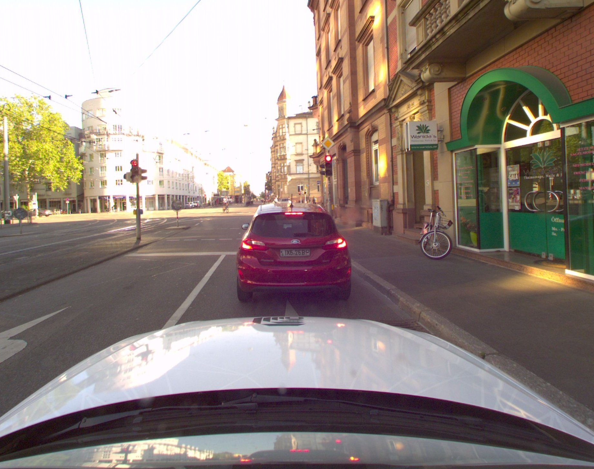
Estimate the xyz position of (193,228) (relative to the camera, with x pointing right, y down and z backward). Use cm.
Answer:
(-581, -37, -1689)

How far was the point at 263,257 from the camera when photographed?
433 centimetres

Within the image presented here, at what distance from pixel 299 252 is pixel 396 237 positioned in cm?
694

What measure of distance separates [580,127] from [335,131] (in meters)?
13.5

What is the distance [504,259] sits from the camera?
622 centimetres

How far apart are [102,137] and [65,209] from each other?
50.9 ft

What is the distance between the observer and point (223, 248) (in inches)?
393

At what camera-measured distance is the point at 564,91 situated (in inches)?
187

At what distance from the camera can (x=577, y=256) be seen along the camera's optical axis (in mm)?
5143

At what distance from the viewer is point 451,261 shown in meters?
6.92

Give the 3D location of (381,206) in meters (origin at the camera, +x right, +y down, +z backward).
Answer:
(2.98, -1.03, -11.49)

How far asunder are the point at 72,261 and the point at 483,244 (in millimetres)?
9410

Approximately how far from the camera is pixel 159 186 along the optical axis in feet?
213

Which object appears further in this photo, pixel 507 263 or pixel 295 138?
pixel 295 138

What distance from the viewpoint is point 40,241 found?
474 inches

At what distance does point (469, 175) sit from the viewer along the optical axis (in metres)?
7.59

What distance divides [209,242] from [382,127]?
773 cm

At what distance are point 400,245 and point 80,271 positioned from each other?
807cm

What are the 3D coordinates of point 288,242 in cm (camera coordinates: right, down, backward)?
(-13, 9, -431)

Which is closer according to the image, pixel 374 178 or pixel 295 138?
pixel 374 178

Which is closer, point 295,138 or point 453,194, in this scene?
point 453,194

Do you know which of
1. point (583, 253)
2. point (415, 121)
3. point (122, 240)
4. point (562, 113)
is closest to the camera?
point (562, 113)

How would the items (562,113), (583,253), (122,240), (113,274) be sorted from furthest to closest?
(122,240) > (113,274) > (583,253) > (562,113)
